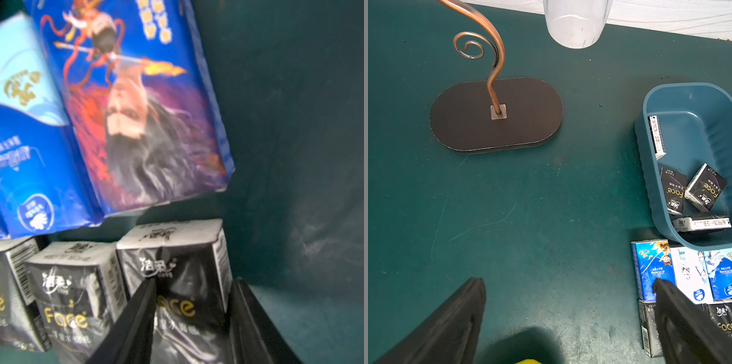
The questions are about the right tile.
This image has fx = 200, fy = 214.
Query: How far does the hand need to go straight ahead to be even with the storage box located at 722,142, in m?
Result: Approximately 0.268 metres.
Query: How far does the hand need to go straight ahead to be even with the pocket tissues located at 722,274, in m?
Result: Approximately 0.143 metres.
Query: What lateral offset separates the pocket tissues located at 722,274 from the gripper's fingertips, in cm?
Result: Close to 22.5 centimetres right.
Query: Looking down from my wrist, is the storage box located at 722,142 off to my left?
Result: No.
